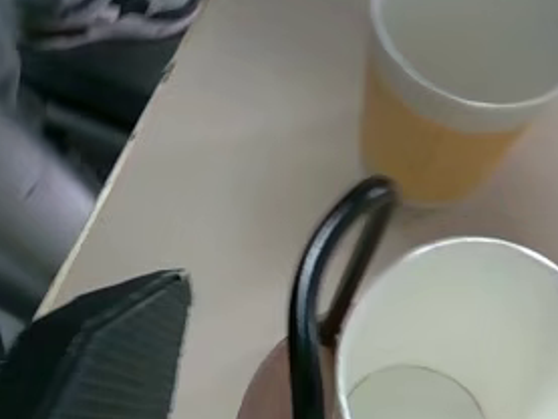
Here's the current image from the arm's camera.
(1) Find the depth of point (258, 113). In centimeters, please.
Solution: I'd estimate 32.9 centimeters.
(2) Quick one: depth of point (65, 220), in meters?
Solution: Around 0.487 meters.
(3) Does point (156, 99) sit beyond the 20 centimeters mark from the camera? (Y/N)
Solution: Y
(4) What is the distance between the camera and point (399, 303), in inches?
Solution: 8.9 inches from the camera.
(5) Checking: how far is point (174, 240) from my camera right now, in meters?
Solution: Close to 0.299 meters.
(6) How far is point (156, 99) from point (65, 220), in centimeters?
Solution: Close to 18.3 centimeters.
